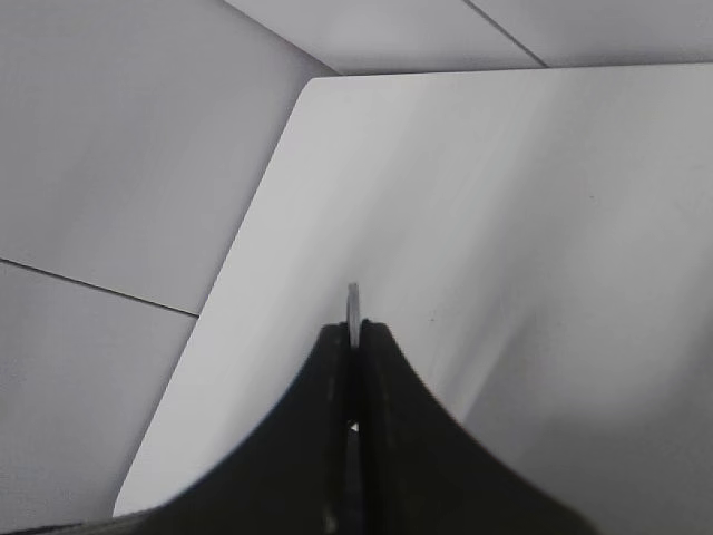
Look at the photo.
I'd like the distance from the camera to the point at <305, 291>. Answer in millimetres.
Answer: about 495 mm
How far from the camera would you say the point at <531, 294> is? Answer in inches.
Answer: about 10.8 in
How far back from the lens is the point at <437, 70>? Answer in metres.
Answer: about 0.470 m
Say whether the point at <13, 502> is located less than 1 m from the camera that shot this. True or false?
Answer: true
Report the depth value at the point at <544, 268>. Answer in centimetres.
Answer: about 27.3 cm
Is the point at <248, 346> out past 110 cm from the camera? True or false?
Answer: false
